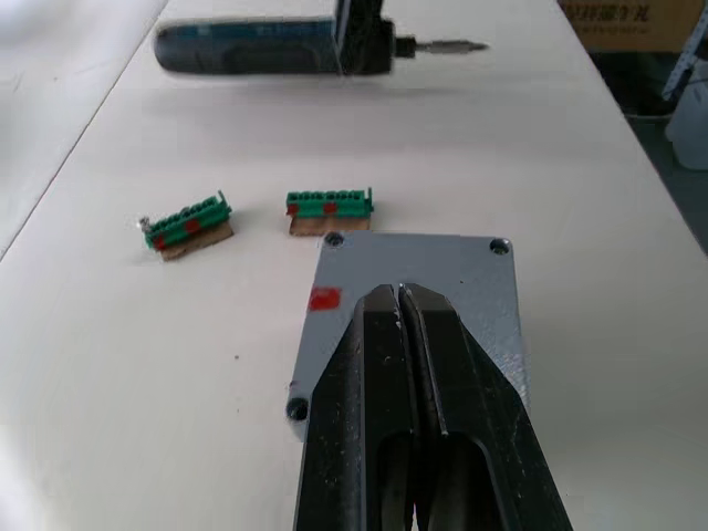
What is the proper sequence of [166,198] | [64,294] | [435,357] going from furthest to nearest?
[166,198]
[64,294]
[435,357]

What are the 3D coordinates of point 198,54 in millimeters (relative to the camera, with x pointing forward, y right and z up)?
(308, -112, 150)

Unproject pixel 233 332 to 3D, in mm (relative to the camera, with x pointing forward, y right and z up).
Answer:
(216, -60, -34)

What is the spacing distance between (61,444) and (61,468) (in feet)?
0.036

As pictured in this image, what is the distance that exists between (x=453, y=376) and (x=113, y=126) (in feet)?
1.175

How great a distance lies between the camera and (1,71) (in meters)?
0.400

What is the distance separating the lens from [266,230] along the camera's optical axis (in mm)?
256

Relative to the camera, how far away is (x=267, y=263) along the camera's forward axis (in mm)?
241

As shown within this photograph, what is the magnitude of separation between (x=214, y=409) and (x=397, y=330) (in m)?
0.149

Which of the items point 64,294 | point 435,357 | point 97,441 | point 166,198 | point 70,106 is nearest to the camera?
point 435,357

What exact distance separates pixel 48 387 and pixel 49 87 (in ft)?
0.983

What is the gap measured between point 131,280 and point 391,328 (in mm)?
214

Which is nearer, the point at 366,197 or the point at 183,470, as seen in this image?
the point at 183,470

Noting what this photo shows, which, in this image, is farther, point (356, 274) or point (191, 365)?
point (191, 365)

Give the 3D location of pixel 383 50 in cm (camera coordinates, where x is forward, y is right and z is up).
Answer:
(28.7, 1.9, 14.2)

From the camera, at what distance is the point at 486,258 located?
0.523ft

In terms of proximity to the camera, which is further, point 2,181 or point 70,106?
point 70,106

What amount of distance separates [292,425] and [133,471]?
0.093m

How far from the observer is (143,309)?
9.00 inches

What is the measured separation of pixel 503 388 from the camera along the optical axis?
6.4 centimetres

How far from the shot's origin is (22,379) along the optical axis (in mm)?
208

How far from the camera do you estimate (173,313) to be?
0.225 metres

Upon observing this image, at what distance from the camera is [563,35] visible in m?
0.366
